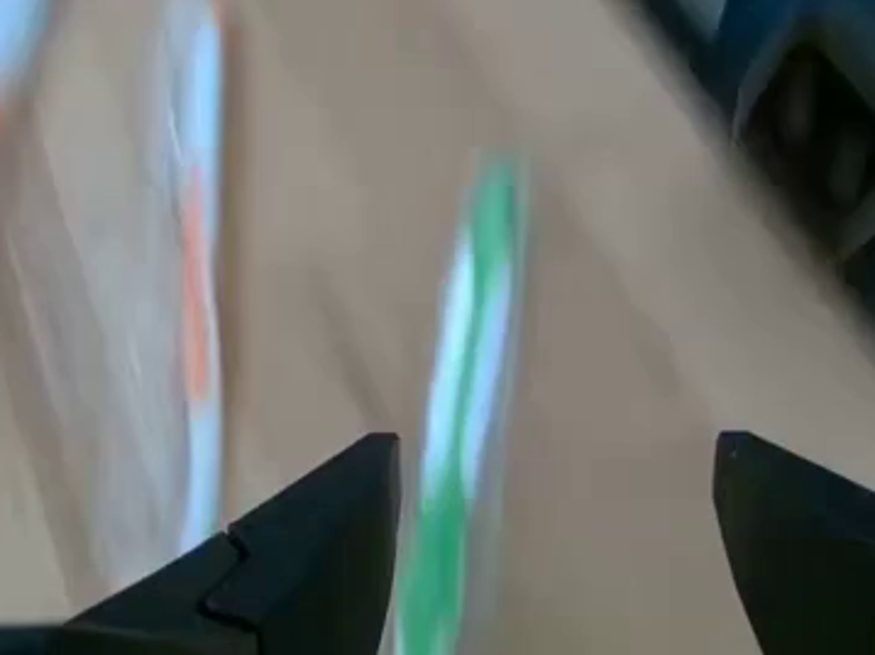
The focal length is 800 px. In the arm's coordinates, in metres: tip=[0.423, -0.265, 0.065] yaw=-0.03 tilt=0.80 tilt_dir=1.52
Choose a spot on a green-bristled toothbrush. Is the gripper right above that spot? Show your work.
Green-bristled toothbrush: at (460, 482)
Spot straight below the gripper: (522, 545)
Error right in the picture ≈ -0.013 m
Error up in the picture ≈ 0.013 m
Picture right, in the arm's axes = (cos(yaw), sin(yaw)) = (cos(-0.03), sin(-0.03)) = (1.000, -0.030)
Picture up, in the arm's axes = (-sin(yaw), cos(yaw)) = (0.030, 1.000)
Move = error right × picture right + error up × picture up = -0.013 × (1.000, -0.030) + 0.013 × (0.030, 1.000) = (-0.013, 0.013) m
New position = tip + move = (0.423, -0.265) + (-0.013, 0.013) = (0.410, -0.252) m
Length of the move = √((-0.013)² + 0.013²) = 0.018 m
Lined up (within 0.02 m)? 0.018 < 0.02, so yes
